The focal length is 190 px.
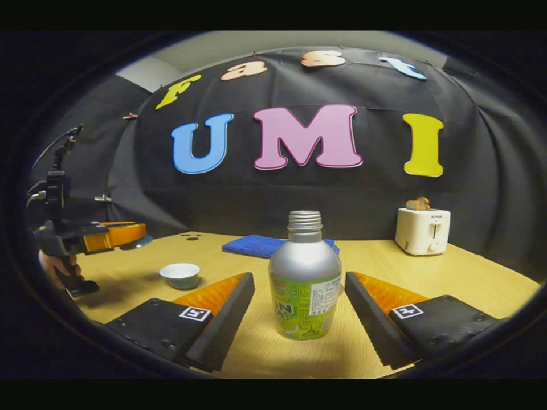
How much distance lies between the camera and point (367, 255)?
1.511 ft

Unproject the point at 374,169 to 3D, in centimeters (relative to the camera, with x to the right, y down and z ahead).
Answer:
(33.1, -13.9, 52.7)

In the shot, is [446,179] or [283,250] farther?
[446,179]

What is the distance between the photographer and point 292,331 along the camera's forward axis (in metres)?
0.15

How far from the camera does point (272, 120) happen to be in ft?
1.94

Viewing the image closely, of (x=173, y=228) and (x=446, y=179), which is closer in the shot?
(x=446, y=179)

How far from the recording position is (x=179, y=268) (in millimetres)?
314

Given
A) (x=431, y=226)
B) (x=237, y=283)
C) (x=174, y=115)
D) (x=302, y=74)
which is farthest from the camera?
(x=174, y=115)

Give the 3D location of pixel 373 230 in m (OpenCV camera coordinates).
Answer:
(0.366, 0.106, 0.590)

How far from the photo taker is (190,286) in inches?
10.92

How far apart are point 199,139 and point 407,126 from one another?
803mm

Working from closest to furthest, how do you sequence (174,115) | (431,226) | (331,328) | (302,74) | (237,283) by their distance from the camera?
(237,283) < (331,328) < (431,226) < (302,74) < (174,115)

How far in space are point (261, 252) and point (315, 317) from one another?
0.36 metres

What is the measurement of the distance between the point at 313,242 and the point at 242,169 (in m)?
0.58

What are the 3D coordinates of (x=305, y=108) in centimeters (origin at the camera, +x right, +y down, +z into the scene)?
(10.0, -39.1, 55.5)

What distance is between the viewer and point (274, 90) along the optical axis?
579 mm

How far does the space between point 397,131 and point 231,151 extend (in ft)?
2.01

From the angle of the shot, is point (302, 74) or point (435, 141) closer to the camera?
point (435, 141)

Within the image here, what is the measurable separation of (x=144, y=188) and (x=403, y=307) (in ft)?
3.71

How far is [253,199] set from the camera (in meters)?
0.68

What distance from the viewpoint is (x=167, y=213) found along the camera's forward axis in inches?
32.41

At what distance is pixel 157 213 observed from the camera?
2.632 feet

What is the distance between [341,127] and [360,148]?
104mm
